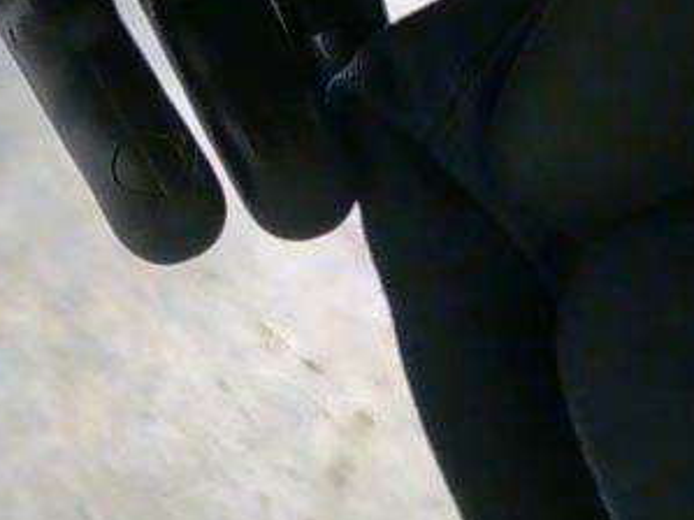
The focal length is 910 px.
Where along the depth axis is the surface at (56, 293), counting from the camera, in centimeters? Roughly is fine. 81 centimeters
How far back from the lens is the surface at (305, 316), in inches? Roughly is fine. 28 inches
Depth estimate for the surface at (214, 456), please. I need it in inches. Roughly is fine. 26 inches
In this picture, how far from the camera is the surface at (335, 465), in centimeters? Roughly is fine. 63 centimeters
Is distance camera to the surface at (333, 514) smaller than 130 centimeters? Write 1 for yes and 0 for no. 1
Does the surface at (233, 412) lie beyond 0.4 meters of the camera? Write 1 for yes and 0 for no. 1
